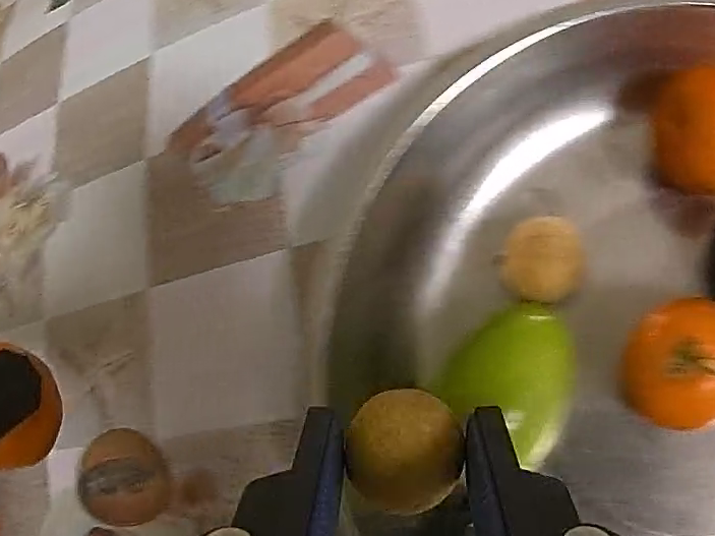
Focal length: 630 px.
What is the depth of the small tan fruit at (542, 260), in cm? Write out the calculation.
Actual span: about 2.5 cm
Endpoints: (500, 260), (585, 260)
Span in pixels = 585 - 500 = 85 px
Depth = focal length * actual span / span in pixels = 630 * 2.5 / 85 = 18.5 cm
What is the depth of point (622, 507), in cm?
17.0
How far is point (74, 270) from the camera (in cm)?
26.1
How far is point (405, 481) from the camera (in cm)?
12.0
